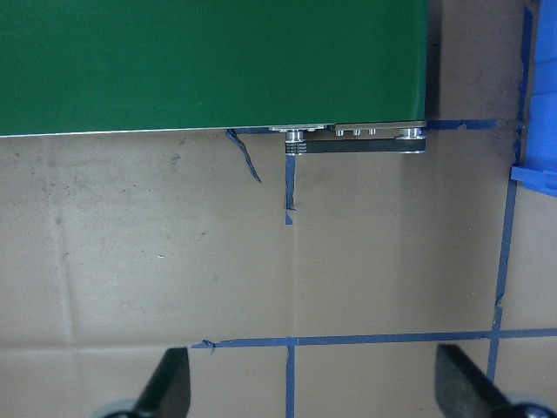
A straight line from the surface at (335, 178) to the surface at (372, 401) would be 276 millimetres long.
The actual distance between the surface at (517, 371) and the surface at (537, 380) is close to 30 millimetres.
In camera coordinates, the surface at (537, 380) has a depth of 487 millimetres.
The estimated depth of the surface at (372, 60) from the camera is 341 millimetres.
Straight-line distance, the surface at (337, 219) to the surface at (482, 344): 233 millimetres.
